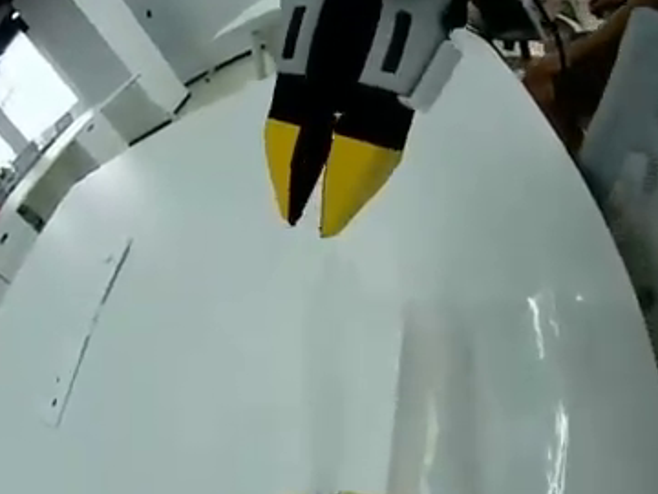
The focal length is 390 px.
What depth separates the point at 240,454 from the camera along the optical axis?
243 millimetres

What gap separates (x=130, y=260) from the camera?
19.66 inches

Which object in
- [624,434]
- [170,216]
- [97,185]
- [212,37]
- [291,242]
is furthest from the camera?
[212,37]

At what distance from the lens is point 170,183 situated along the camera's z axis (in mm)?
608

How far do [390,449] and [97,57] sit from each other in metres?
4.350

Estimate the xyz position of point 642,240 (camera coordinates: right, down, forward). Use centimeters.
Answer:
(24.3, -1.8, 22.7)

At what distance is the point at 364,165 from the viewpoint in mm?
155

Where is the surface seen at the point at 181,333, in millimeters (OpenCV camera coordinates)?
(-145, 82, 352)

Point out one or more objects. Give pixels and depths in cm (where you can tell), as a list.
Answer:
- glossy white table (178, 425): 28.0 cm
- clear plastic zip bag (479, 407)

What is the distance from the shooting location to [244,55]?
4.161 meters

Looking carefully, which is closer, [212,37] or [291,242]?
[291,242]

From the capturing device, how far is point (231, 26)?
1.960 metres

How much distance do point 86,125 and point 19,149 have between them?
3.506 m

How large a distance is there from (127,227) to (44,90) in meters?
5.096

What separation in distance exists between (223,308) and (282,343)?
84mm

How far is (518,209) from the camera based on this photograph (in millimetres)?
294

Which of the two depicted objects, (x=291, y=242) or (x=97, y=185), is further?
(x=97, y=185)

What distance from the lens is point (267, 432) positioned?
24.8 cm
